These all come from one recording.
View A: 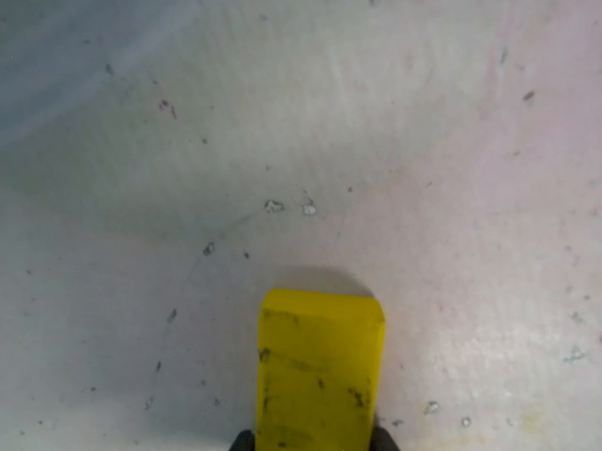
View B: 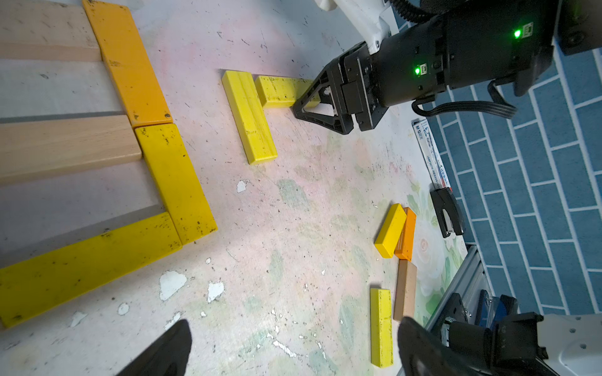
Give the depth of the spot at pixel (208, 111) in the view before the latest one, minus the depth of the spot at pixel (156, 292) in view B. -82 mm.
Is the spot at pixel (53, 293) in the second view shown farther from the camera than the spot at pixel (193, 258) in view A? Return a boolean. True
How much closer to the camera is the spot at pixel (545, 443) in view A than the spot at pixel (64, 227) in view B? 57 mm.
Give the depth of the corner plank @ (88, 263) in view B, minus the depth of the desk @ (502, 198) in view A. 59 mm.
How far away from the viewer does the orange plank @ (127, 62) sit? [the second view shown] ~162 mm.
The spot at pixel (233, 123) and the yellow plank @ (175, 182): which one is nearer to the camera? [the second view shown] The yellow plank @ (175, 182).
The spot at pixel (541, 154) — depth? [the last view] ~460 mm.
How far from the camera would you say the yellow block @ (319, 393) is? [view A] ~73 mm.
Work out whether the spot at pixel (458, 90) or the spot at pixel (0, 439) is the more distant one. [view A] The spot at pixel (0, 439).
